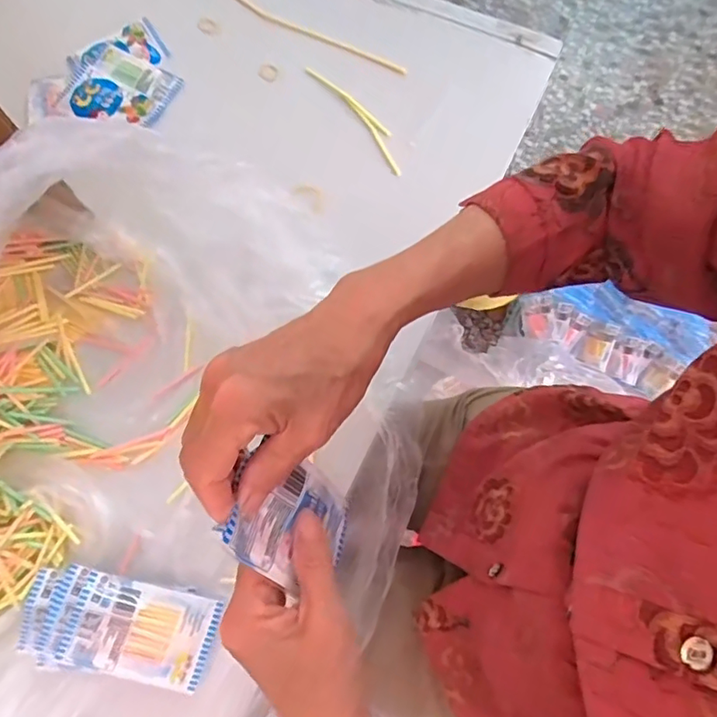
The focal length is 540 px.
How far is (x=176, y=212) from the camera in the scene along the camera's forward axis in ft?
1.571

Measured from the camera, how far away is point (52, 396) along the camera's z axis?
0.482 m

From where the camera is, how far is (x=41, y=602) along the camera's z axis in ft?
1.349

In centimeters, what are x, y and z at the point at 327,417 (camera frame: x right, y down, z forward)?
(-1.5, 2.9, 26.1)

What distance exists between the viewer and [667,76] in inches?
65.08

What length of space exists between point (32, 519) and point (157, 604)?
129mm

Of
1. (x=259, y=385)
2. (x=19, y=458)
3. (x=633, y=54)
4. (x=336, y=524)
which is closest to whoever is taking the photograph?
(x=259, y=385)

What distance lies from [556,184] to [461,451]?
0.308 meters

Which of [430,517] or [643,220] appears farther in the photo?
[430,517]

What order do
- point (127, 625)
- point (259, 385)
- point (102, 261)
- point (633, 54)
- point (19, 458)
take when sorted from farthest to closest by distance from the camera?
point (633, 54) → point (102, 261) → point (19, 458) → point (127, 625) → point (259, 385)

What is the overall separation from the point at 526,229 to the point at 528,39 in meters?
0.447

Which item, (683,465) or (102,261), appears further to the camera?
(102,261)

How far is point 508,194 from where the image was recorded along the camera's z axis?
0.317 meters

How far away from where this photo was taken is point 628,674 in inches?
10.29

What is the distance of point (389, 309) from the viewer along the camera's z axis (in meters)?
0.275

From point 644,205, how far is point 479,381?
2.434 ft

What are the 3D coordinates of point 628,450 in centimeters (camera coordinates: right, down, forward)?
(17.4, 6.0, 34.6)

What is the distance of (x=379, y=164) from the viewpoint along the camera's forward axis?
1.864 feet

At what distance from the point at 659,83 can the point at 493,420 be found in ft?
5.350

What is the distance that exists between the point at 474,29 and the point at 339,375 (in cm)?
57.3

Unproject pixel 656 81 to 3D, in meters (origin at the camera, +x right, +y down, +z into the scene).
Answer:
(0.922, -0.855, 1.653)

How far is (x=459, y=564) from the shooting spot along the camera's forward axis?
469mm

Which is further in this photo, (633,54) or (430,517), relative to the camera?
(633,54)
